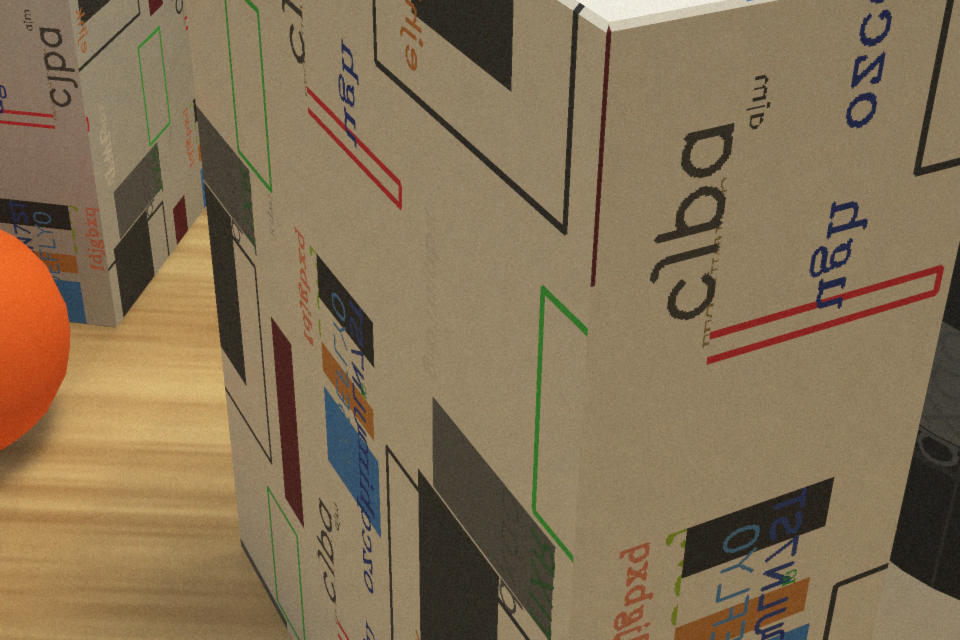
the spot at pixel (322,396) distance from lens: 11.2 in
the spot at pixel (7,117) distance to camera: 17.3 in
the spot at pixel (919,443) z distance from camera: 12.2 in
